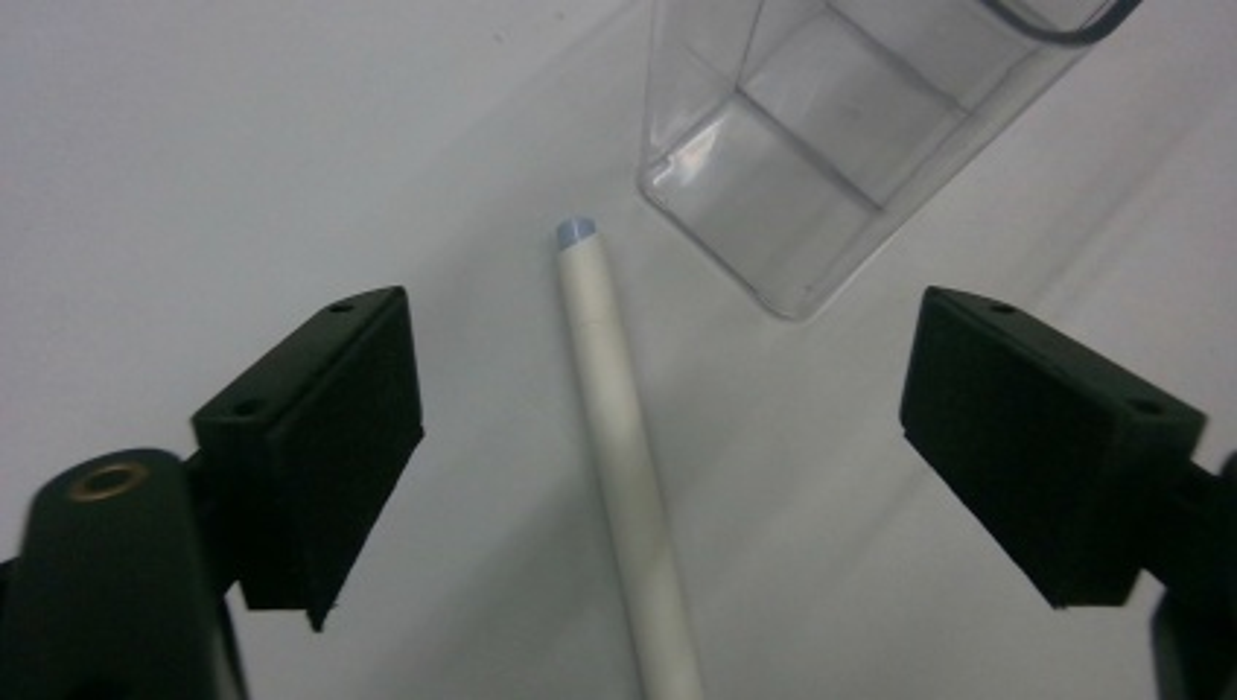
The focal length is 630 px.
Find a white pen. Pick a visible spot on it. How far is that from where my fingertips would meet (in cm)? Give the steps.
Where the fingertips would meet: at (675, 386), depth: about 11.2 cm
White pen: at (622, 450), depth: about 14.5 cm
Forward = object depth - fingertip depth = 14.5 - 11.2 = 3.3 cm
Right of the fingertips: about -0.9 cm
Down from the fingertips: about 1.7 cm
Distance = sqrt(forward^2 + right^2 + down^2) = sqrt(3.3^2 + (-0.9)^2 + 1.7^2) = 3.8 cm
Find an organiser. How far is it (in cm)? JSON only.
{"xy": [859, 132], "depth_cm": 18.1}
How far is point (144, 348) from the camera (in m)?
0.161
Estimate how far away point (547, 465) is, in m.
0.155
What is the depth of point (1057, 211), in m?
0.175
